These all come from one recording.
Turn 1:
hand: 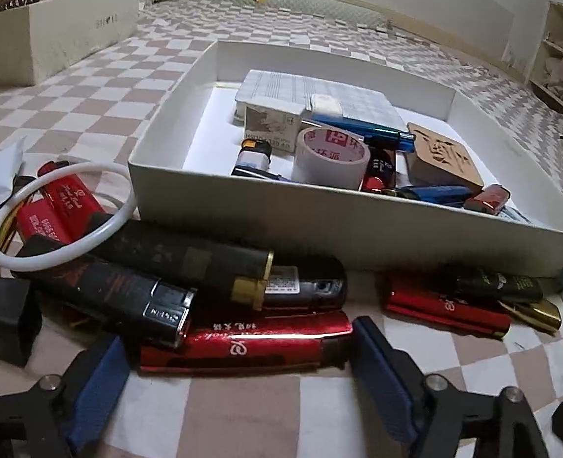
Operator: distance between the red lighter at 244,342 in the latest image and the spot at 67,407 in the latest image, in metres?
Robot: About 0.063 m apart.
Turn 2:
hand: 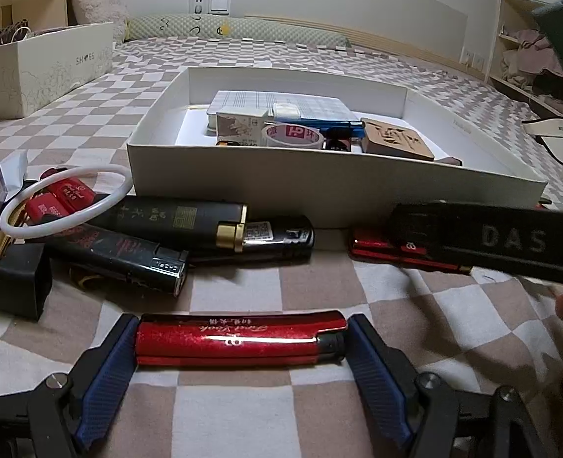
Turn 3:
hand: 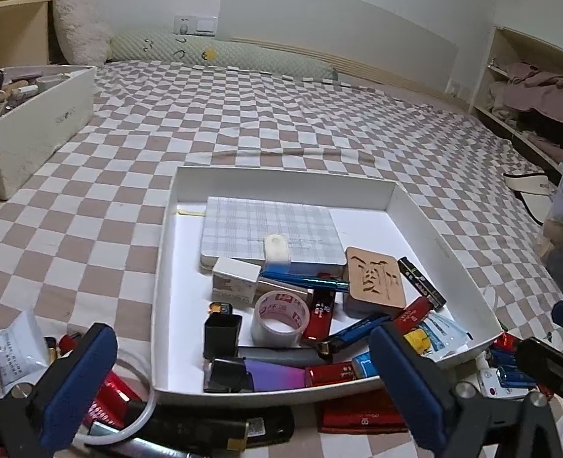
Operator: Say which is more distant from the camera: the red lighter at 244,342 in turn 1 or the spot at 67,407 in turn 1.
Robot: Farther: the red lighter at 244,342 in turn 1
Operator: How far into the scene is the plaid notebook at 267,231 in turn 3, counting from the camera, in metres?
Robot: The depth is 0.319 m.
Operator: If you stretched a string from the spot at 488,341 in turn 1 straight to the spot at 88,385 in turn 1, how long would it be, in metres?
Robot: About 0.175 m.
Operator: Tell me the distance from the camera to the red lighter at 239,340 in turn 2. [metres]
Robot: It's 0.101 m away.
